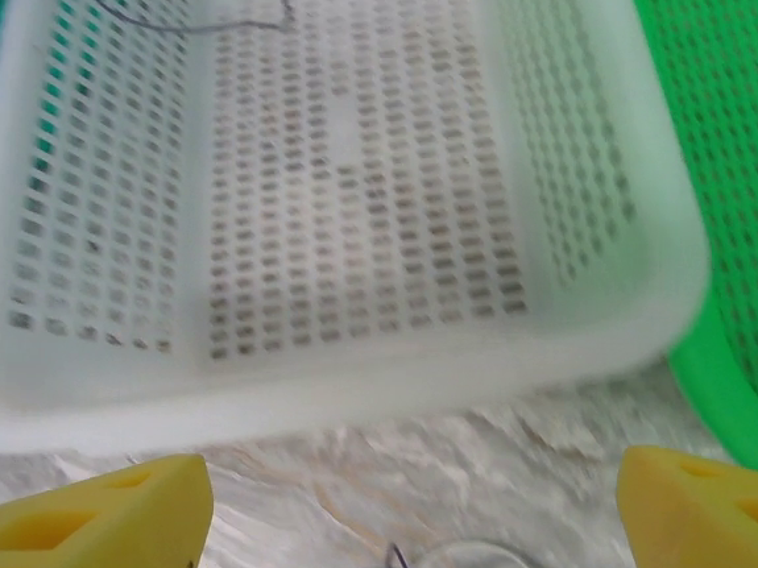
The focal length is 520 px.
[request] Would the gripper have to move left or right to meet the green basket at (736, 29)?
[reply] right
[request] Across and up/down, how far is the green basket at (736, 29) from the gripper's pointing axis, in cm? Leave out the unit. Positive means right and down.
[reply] 17.8, -7.7
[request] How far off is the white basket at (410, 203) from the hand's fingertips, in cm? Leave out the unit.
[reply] 20.5
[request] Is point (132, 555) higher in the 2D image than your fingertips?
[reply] no
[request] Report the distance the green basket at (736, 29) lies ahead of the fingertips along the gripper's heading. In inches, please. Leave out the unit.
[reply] 9.4
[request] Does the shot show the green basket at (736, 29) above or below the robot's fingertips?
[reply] above
